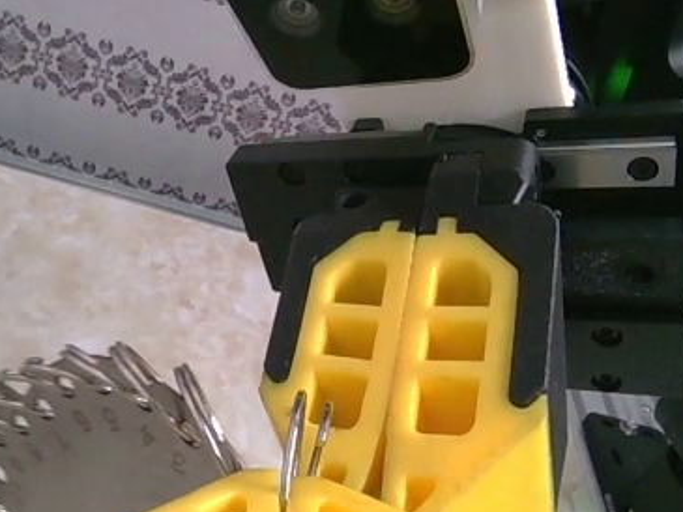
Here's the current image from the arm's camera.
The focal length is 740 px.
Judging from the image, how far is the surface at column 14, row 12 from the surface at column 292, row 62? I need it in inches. 24.5 in.
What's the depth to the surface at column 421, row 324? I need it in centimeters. 13.3 cm.
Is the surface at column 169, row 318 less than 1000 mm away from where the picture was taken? Yes.
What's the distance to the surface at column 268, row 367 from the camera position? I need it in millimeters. 138 mm.
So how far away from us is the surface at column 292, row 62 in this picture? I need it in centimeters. 14.5 cm.
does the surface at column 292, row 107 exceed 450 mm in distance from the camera Yes.
